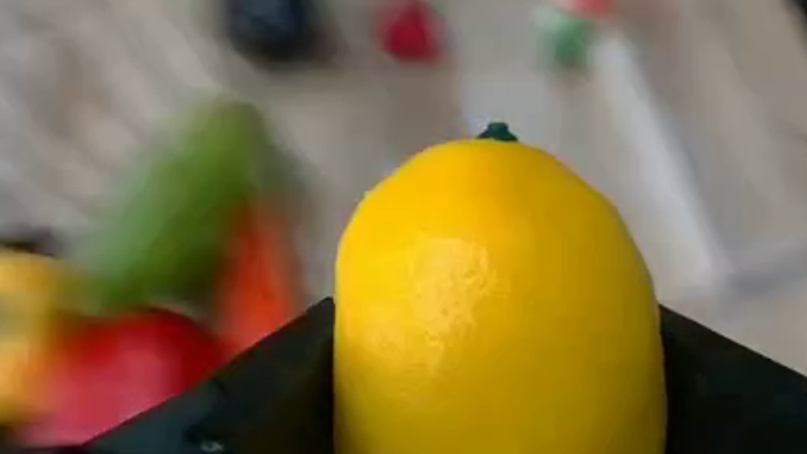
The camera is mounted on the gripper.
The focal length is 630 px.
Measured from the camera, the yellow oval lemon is 8cm away.
